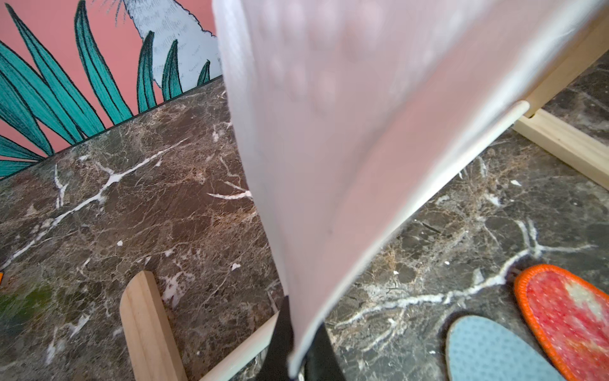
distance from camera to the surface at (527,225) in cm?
19.7 cm
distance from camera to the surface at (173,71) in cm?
32.5 cm
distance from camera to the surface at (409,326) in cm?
17.5 cm
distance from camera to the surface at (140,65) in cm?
30.0 cm
